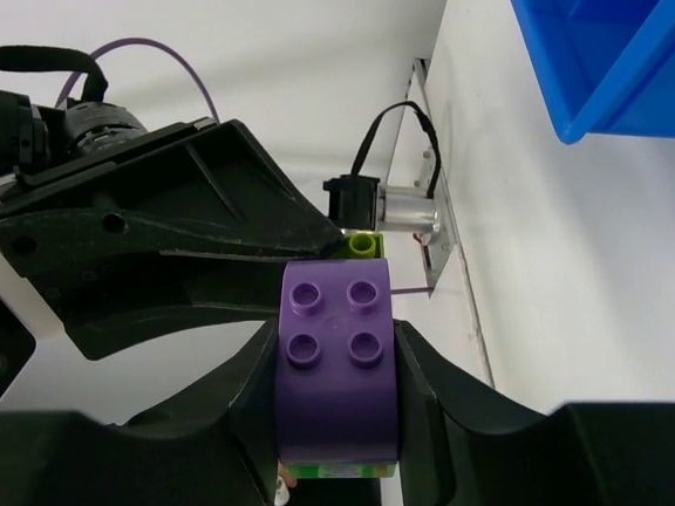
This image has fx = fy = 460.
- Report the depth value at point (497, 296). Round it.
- 46cm
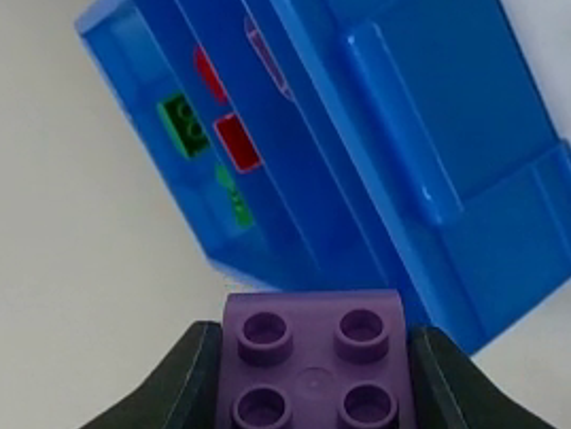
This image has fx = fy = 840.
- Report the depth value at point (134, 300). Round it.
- 90cm
